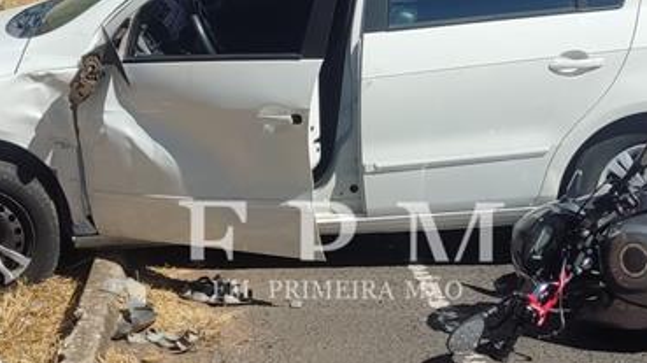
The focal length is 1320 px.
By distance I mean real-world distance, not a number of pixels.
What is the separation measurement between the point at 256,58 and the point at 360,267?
130 centimetres

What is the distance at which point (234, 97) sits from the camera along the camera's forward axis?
555 cm

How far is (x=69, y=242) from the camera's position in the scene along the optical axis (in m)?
6.16

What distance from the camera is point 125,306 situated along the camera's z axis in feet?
18.1

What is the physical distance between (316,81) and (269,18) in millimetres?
739

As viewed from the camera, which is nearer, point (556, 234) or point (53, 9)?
point (556, 234)

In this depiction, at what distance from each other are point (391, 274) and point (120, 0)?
1801mm

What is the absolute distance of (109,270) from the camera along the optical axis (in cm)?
592

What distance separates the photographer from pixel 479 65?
5712 mm

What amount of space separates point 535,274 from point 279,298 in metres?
1.32

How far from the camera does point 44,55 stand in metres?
5.72

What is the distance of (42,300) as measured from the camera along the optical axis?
5.77 meters

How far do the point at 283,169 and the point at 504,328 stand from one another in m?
1.16

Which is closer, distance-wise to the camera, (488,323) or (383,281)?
(488,323)

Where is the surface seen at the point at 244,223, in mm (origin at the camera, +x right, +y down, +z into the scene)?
(-339, 180, 5725)

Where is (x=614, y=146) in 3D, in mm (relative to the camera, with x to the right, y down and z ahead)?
(1312, -157, 5883)

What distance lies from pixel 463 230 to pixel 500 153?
87cm

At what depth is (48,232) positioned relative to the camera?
229 inches

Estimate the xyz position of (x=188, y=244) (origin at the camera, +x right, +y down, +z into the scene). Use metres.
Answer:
(-0.59, 0.28, 5.84)

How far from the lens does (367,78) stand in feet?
18.6
